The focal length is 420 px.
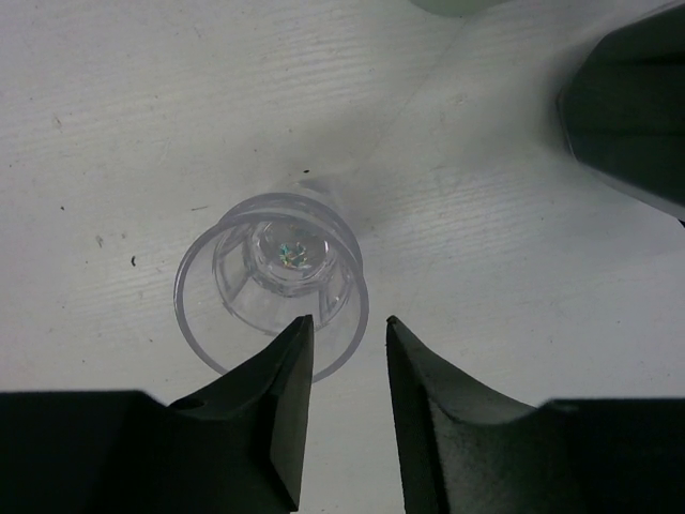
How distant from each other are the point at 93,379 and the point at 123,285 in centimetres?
7.4

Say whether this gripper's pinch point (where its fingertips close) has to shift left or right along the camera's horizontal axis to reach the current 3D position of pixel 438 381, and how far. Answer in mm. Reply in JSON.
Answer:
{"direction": "right", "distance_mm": 20}

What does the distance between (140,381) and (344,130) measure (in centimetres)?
20.4

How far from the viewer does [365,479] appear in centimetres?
30.1

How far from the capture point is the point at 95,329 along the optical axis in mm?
257

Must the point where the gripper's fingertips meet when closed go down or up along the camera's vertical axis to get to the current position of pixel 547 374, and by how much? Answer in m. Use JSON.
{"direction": "down", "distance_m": 0.054}

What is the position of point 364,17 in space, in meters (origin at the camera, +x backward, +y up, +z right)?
(-0.198, 0.117, 0.006)

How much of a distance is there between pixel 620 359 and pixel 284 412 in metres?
0.26

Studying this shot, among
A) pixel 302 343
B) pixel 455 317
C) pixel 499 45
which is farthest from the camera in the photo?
pixel 455 317

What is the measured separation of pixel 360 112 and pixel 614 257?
0.17 meters

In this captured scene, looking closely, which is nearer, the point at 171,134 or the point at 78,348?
the point at 171,134

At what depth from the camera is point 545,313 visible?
254 mm

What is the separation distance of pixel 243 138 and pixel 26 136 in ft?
0.37

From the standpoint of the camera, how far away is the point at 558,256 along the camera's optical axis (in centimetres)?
24.1

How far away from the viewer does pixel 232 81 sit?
208 mm

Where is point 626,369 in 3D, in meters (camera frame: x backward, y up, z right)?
(-0.270, -0.069, 0.179)

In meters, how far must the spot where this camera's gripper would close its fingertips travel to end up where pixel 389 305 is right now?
0.10

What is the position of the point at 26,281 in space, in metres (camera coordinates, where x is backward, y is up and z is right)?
(-0.245, -0.010, -0.191)

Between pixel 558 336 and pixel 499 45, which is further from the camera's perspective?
pixel 558 336

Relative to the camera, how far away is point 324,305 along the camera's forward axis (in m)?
0.25

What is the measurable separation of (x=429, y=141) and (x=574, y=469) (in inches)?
8.03

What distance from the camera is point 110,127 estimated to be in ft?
0.71

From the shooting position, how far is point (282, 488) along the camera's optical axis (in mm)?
89

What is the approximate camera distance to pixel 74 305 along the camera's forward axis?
251 millimetres

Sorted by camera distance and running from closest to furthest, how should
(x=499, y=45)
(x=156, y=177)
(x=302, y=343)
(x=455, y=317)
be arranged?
(x=302, y=343)
(x=499, y=45)
(x=156, y=177)
(x=455, y=317)

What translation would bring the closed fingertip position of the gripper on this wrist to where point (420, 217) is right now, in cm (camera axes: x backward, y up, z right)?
(-8.3, 4.3, 3.9)

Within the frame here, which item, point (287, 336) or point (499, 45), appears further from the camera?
point (499, 45)
